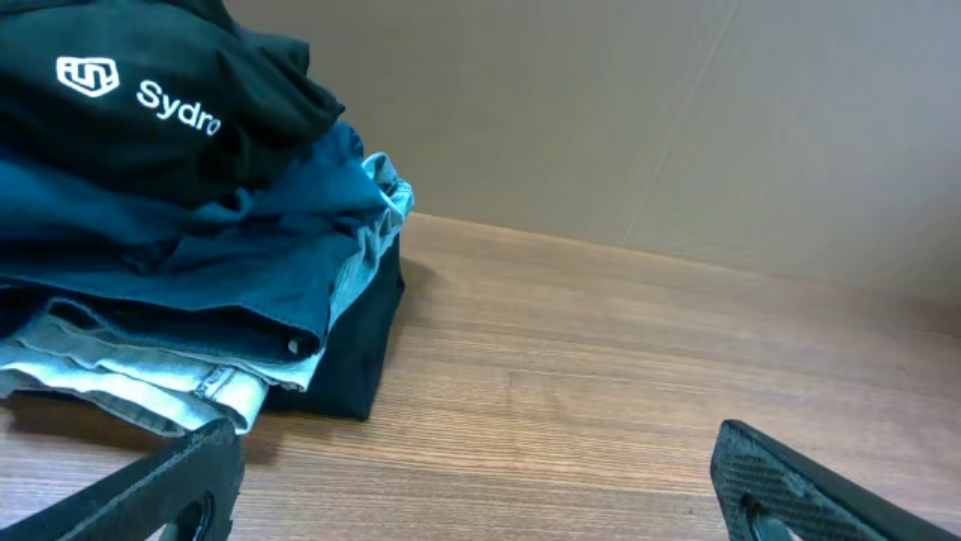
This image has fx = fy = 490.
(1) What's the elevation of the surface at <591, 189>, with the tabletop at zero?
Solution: around 2.8 in
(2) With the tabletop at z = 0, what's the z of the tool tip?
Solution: around 7.0 in
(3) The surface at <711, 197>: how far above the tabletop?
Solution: around 3.6 in
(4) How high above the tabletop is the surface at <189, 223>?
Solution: around 4.4 in
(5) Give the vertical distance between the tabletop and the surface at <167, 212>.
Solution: around 4.8 in
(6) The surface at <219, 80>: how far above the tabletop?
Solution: around 7.4 in
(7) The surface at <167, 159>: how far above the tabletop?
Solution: around 6.0 in
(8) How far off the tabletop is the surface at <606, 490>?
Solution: around 0.0 in
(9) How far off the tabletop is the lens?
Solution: around 9.9 in
